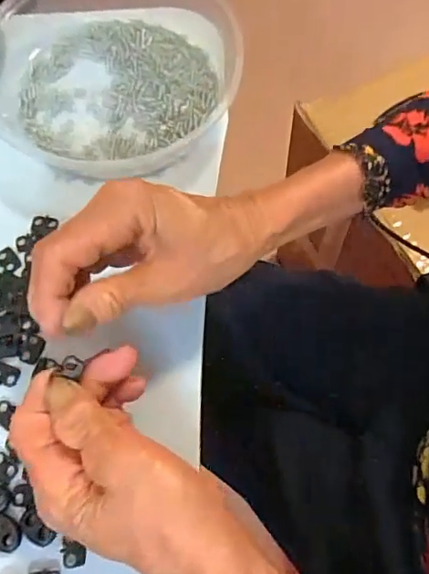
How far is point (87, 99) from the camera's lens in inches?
15.82

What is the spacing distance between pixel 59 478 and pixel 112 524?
34mm

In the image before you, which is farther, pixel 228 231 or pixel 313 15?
pixel 313 15

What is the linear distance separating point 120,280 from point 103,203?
0.128 feet

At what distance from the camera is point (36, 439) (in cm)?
25.0

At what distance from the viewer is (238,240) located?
10.60 inches

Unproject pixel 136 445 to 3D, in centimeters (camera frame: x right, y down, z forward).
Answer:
(-3.5, 7.0, 23.2)

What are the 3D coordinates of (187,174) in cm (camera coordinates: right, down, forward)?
(-2.0, -8.4, 38.4)

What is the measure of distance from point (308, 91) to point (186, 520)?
2.091 metres

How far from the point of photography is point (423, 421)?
43.2cm

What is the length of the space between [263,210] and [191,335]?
0.099 metres

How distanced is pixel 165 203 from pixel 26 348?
0.143m

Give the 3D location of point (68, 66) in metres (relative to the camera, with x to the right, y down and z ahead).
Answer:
(-0.117, -0.176, 0.410)

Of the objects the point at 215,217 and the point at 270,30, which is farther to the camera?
the point at 270,30

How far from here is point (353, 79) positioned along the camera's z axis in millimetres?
2253

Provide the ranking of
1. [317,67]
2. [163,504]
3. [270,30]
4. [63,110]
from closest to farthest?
1. [163,504]
2. [63,110]
3. [270,30]
4. [317,67]

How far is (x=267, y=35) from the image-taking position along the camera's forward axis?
181.3 cm

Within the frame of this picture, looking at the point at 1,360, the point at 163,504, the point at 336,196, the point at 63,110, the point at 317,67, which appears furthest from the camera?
the point at 317,67

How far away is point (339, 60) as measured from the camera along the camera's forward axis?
210.0 centimetres

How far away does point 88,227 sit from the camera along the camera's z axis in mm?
250

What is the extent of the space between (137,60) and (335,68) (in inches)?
79.82

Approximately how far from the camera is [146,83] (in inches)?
15.55

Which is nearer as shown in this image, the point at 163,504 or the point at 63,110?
the point at 163,504
